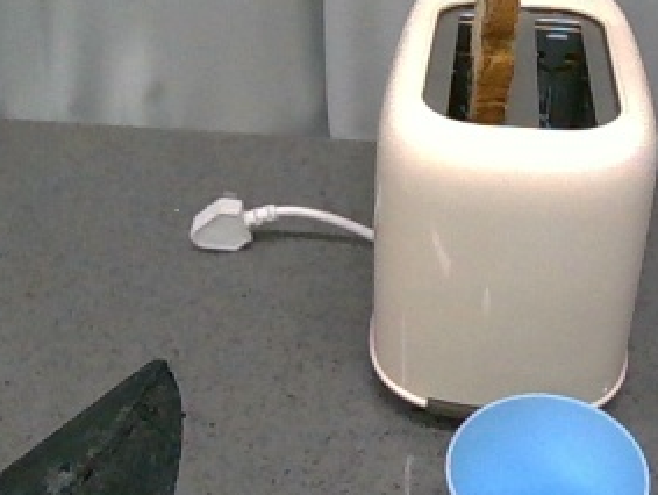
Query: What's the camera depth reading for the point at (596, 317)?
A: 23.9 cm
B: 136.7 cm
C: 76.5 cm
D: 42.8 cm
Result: D
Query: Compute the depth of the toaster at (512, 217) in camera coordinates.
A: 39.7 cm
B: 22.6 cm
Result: A
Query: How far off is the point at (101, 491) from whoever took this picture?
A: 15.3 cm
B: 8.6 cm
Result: B
